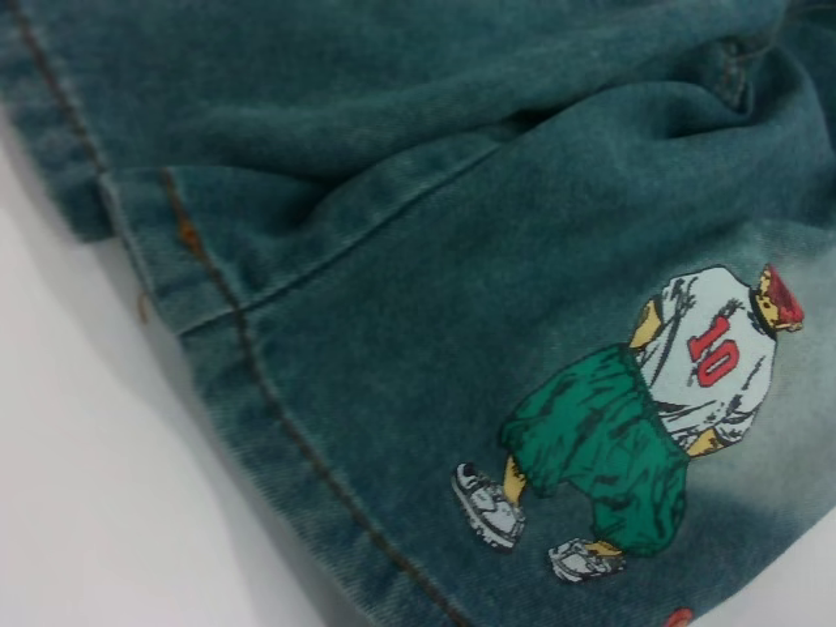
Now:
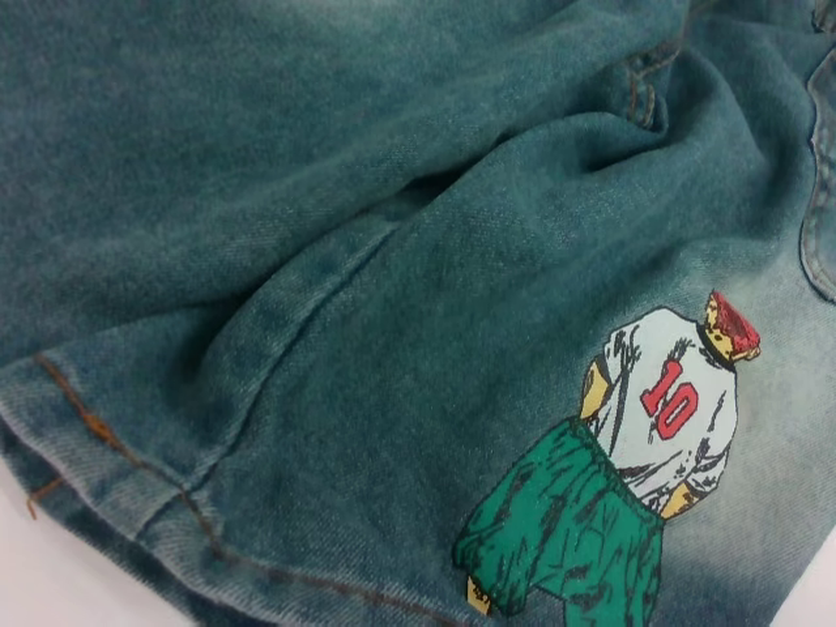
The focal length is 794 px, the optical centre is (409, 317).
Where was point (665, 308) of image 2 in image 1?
[724, 268]
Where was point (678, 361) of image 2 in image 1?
[727, 318]
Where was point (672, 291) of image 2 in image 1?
[732, 254]
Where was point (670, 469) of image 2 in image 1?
[702, 414]
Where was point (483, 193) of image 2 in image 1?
[579, 131]
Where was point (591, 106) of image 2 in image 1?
[685, 78]
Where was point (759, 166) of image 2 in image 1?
[829, 162]
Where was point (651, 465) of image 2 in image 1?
[685, 406]
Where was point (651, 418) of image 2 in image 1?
[693, 363]
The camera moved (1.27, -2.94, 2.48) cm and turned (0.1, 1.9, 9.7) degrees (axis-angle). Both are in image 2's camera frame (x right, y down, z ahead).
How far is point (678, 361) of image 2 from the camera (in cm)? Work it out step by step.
Match in image 1: (727, 318)
Lens distortion: small
With the camera's turn undone = (727, 318) rotated by (-0.1, -1.9, -9.7) degrees = (693, 269)
Parallax in y = 269 - 361 = -92 px
Pixels from centre = 269 - 317 = -48 px
Depth = (focal length * move down - pixels from centre * move ahead) / parallax = (794 * (-2.94) - (-48) * 2.48) / (-92) = (-2334.36 - (-119.04)) / (-92) = -2215.32 / (-92) = 24.1 cm
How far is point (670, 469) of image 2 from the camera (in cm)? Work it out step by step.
Match in image 1: (702, 414)
Lens distortion: small
With the camera's turn undone = (702, 414) rotated by (-0.1, -1.9, -9.7) degrees = (685, 366)
Parallax in y = 366 - 469 = -103 px
Pixels from centre = 366 - 317 = 49 px
Depth = (focal length * move down - pixels from centre * move ahead) / parallax = (794 * (-2.94) - 49 * 2.48) / (-103) = (-2334.36 - 121.52) / (-103) = -2455.88 / (-103) = 23.8 cm
